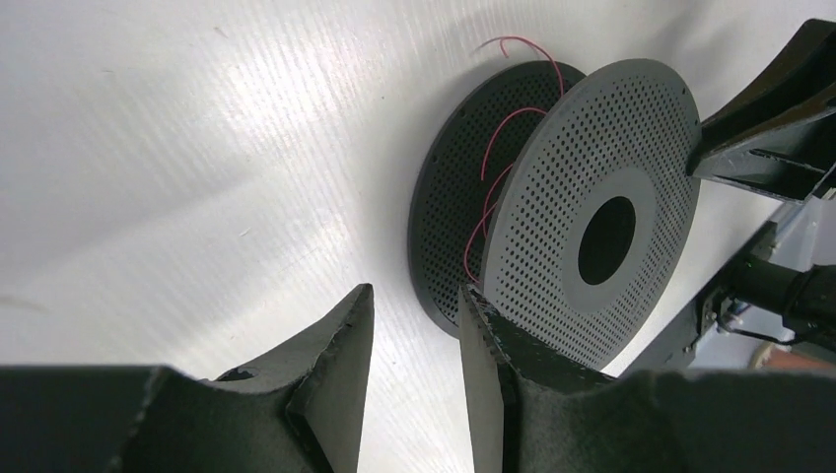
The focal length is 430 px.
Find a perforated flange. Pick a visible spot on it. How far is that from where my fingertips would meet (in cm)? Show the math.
Where the fingertips would meet: pixel (419, 293), depth ≈ 14.9 cm
Perforated flange: pixel (451, 191), depth ≈ 24.6 cm
Forward = object depth - fingertip depth = 24.6 - 14.9 = 9.7 cm
Right of the fingertips ≈ 1.7 cm
Down from the fingertips ≈ -4.6 cm
Total distance = √(forward² + right² + down²) = √(9.7² + 1.7² + (-4.6)²) = 10.9 cm
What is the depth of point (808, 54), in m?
0.266
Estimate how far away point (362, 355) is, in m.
0.111
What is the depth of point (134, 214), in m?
0.165
